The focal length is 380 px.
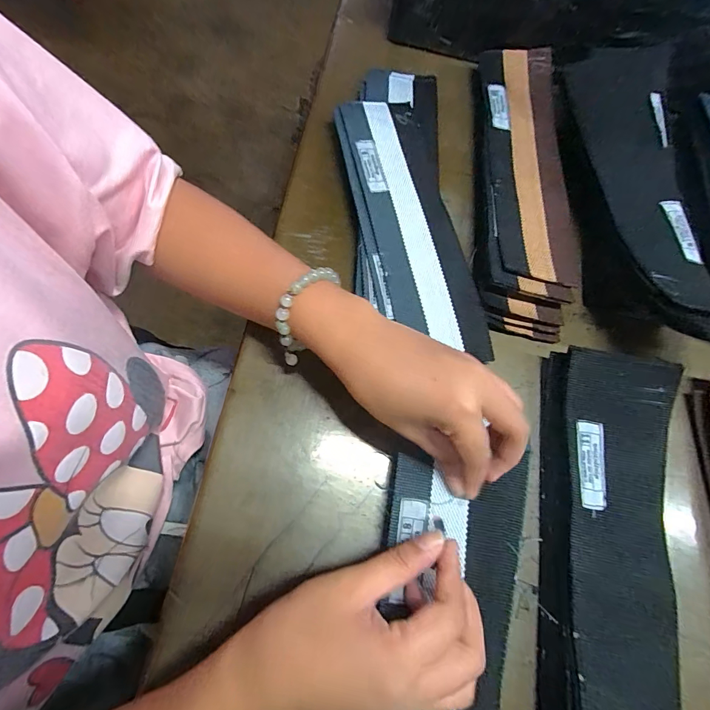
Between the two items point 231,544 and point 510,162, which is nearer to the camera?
point 231,544

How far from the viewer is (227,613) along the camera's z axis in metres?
0.242

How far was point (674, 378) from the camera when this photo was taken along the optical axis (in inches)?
11.38

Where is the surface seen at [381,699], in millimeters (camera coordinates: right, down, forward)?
(12, 154, 171)

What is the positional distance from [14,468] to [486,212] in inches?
14.63

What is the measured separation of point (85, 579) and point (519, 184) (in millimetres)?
459

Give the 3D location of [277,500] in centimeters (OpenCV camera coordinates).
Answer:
(-5.4, 10.2, 26.8)

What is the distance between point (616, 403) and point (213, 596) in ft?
1.029

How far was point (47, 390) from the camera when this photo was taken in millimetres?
190

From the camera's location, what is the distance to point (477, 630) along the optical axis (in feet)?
0.663

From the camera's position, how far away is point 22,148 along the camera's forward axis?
0.180 m

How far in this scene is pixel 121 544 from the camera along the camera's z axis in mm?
280

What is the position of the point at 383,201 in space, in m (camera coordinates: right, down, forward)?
(0.026, -0.137, 0.342)

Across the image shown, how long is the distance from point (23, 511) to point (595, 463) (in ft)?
1.162

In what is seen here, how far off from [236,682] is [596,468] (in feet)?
0.844

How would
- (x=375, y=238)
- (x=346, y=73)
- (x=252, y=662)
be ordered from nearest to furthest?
(x=252, y=662) < (x=375, y=238) < (x=346, y=73)

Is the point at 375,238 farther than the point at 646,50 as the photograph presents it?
No

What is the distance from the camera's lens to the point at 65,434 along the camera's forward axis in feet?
0.674

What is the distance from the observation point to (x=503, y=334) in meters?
0.330

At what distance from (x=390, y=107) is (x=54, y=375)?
1.220 feet

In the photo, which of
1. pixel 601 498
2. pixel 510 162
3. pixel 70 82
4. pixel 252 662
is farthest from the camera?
pixel 510 162

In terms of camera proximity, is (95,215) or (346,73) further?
(346,73)

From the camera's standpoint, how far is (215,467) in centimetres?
27.4
